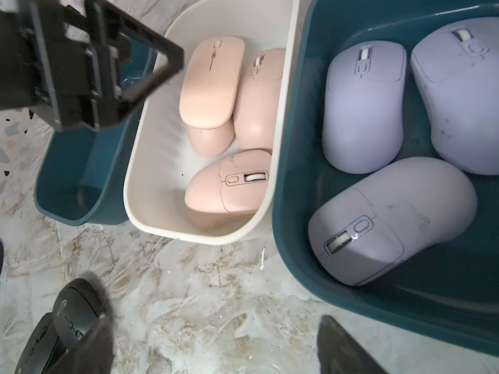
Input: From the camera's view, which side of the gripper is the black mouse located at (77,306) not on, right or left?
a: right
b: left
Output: a
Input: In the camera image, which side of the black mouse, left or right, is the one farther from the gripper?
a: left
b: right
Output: a
